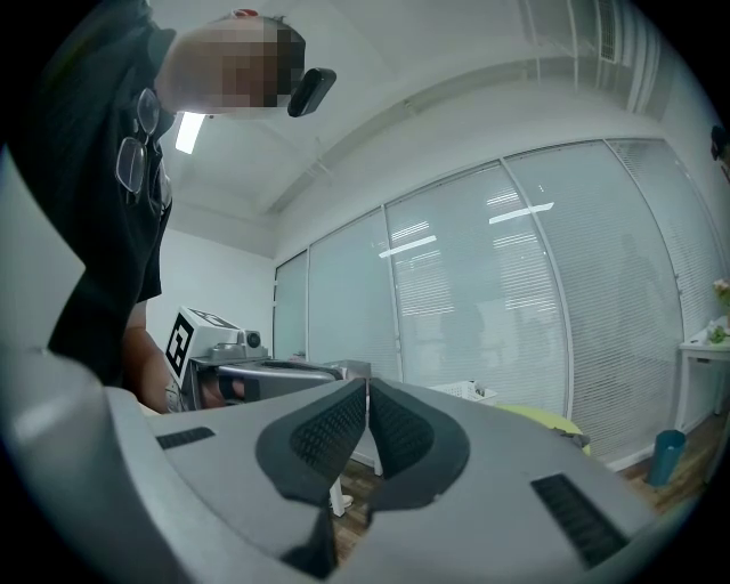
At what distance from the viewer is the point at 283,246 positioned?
107.65 inches

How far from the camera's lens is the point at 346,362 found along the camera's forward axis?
1.442 m

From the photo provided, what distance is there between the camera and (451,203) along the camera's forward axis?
1.196 m

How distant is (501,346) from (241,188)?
398.0cm

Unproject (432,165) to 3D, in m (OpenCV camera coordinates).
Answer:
(0.596, -1.157, 1.327)

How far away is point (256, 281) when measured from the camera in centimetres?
250.4

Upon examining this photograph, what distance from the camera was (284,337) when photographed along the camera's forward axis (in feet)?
7.417

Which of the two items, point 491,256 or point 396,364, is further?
point 396,364

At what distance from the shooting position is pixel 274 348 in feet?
7.937

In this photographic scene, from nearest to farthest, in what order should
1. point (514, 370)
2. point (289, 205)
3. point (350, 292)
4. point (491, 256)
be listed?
point (514, 370)
point (491, 256)
point (350, 292)
point (289, 205)

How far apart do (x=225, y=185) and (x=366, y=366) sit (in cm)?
354.1

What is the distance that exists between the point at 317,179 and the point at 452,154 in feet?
6.883

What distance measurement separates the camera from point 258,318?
7.893ft

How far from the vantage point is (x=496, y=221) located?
0.979 meters

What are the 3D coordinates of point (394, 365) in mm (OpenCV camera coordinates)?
(198, 569, 1248)

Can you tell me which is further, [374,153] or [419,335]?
[374,153]

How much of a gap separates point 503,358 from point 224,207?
4058 millimetres
